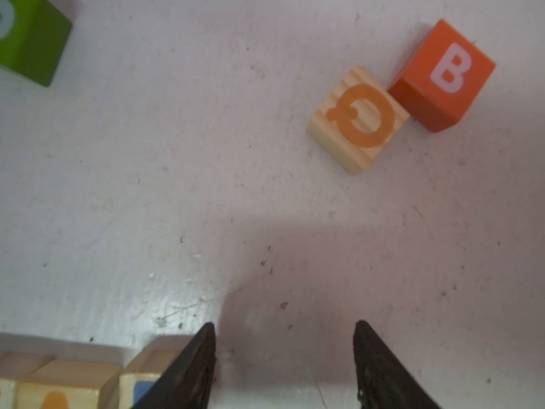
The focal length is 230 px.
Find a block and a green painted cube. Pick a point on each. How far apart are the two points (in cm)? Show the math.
Block: at (445, 74), depth ~ 9.7 cm
Green painted cube: at (20, 30), depth ~ 9.2 cm
Offset in the image plane ~ 17.5 cm
Depth offset = 9.7 - 9.2 = 0.5 cm
Total distance = sqrt(offset in the image plane**2 + depth offset**2) = sqrt(17.5**2 + 0.5**2) = 17.5 cm
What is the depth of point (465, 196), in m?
0.111
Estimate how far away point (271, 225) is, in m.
0.107
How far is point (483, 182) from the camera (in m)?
0.112
